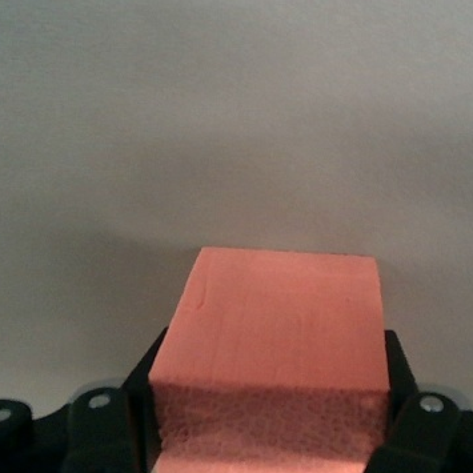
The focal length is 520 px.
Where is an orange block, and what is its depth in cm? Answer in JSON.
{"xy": [271, 368], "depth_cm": 12.0}
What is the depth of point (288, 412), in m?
0.118
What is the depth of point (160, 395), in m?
0.117
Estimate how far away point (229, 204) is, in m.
0.165
